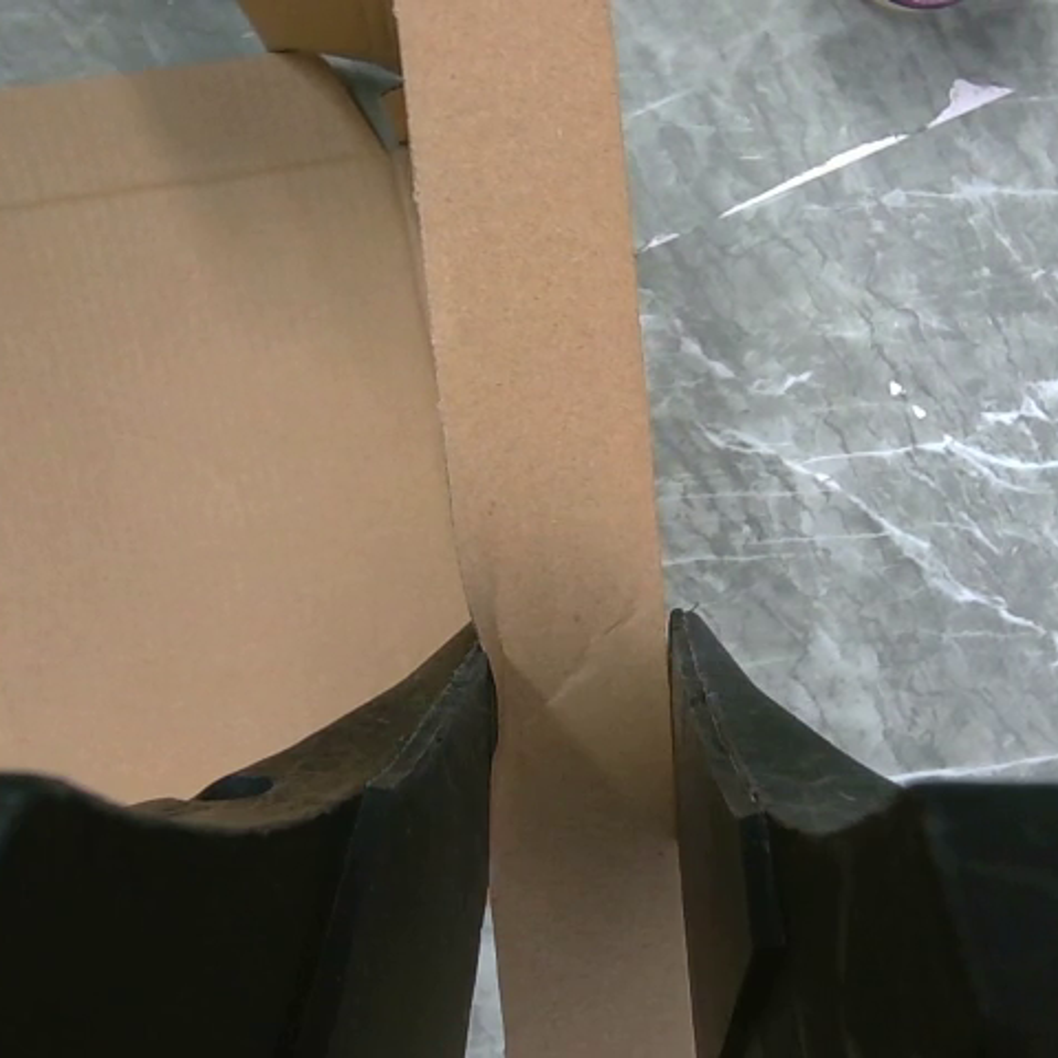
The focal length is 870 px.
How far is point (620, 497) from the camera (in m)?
0.123
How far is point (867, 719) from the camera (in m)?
0.276
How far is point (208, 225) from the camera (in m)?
0.231
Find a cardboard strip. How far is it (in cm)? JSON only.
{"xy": [516, 120], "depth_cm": 11.4}
